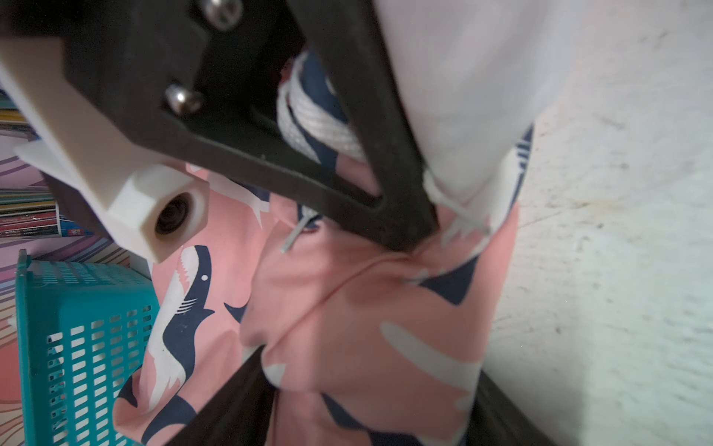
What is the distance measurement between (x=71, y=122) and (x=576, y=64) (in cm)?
14.2

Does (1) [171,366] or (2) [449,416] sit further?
(1) [171,366]

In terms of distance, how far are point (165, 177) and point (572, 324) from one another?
144mm

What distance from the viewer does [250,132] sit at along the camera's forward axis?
6.4cm

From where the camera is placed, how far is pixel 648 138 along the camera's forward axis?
0.206 feet

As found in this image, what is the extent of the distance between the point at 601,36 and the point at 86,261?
23.10 inches

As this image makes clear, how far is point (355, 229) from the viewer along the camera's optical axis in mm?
66

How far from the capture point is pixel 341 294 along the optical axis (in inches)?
2.76

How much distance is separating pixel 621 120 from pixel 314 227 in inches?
3.42

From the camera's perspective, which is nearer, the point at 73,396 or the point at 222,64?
the point at 222,64

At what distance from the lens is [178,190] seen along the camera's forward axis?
9.4 cm

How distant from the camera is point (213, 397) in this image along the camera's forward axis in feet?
0.226

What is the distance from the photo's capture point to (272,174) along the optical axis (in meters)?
0.062

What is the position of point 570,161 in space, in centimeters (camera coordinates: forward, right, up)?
(7.2, 6.2, 1.6)

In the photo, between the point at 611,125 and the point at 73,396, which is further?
the point at 73,396

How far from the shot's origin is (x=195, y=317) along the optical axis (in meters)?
0.165

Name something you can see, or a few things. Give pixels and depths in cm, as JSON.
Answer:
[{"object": "drawstring", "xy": [320, 124], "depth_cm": 5.7}]

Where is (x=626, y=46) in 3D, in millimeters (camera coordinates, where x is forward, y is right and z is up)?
(64, 70, 42)
